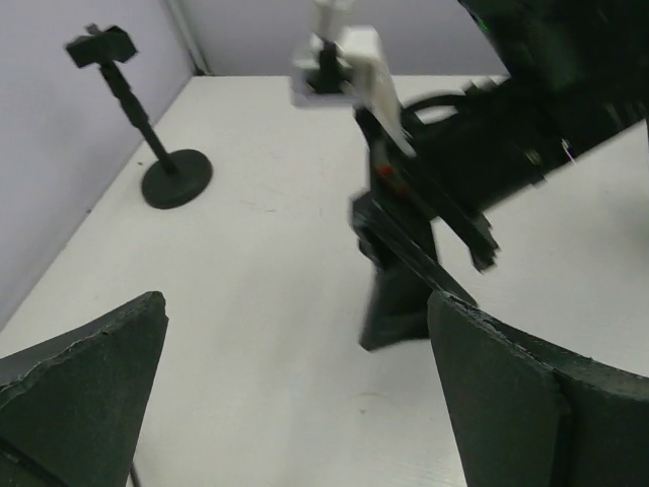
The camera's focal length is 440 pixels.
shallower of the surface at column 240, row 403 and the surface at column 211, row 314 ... The surface at column 240, row 403
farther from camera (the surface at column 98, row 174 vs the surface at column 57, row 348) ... The surface at column 98, row 174
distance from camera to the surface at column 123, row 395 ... 0.107 m
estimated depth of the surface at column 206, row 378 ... 0.445 m
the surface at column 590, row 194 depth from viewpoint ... 0.488 m
